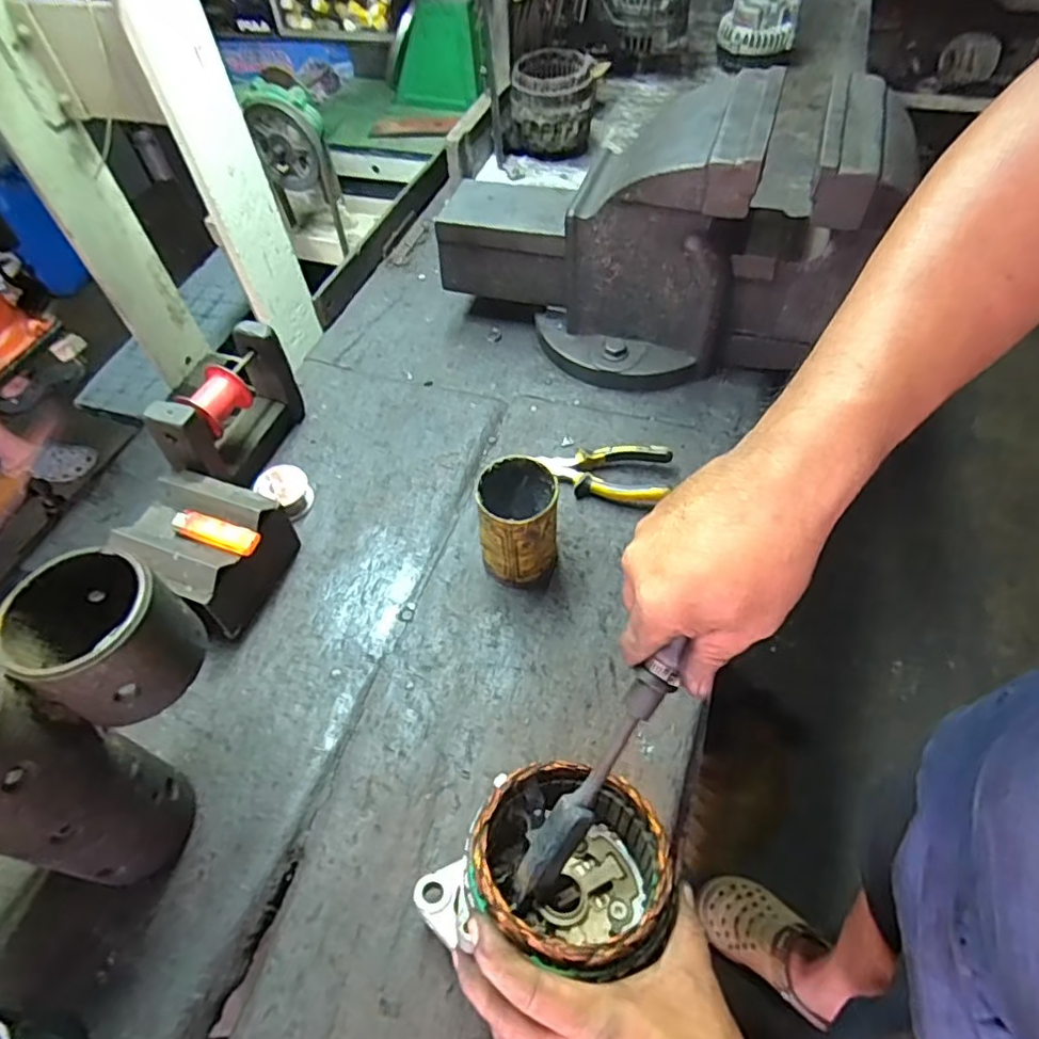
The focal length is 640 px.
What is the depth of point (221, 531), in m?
0.58
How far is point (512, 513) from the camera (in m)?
0.57
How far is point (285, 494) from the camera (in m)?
0.68
